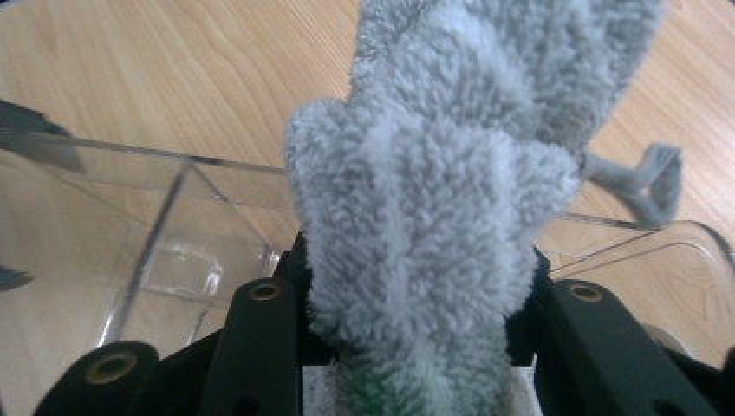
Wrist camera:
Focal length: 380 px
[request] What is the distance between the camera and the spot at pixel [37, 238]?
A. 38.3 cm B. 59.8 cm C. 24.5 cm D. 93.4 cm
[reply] C
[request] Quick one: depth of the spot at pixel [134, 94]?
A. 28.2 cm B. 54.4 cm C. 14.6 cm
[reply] A
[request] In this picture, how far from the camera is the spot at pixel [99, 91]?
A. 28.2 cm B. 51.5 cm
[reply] A
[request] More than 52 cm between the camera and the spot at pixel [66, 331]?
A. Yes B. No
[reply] B
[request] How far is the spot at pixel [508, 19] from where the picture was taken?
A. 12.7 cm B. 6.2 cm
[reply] B
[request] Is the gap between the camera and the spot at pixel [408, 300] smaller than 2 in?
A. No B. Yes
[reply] A
